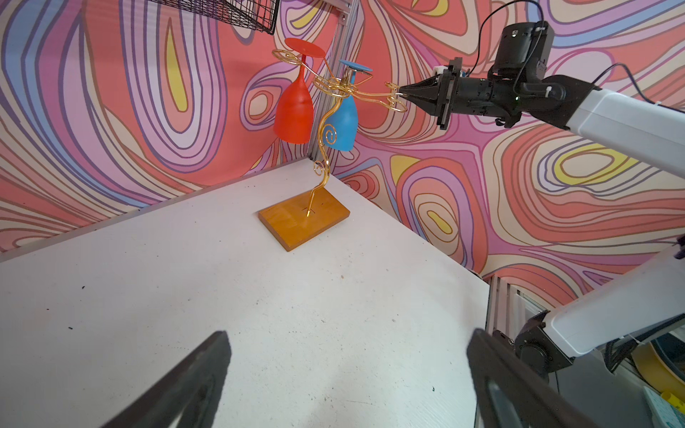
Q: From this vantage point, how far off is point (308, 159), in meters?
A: approximately 0.87m
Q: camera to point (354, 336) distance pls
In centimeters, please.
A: approximately 44cm
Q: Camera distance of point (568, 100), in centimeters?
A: approximately 33cm
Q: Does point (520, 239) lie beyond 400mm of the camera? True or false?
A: true
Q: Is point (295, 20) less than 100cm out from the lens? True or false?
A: true
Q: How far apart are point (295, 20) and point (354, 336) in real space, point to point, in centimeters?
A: approximately 70cm
